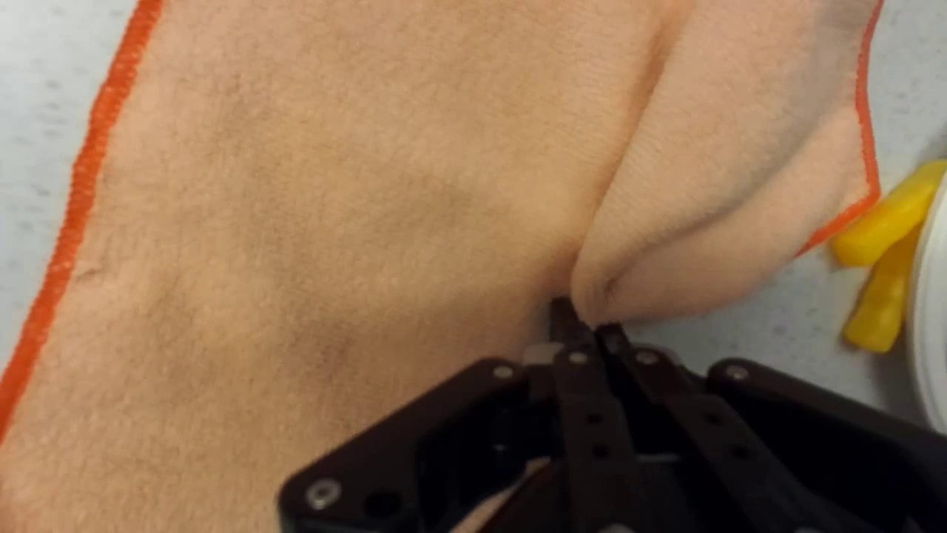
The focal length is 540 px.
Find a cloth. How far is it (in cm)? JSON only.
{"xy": [376, 169], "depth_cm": 15.0}
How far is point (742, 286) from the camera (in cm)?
17.2
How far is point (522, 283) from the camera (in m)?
0.163
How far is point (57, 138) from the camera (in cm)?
12.9
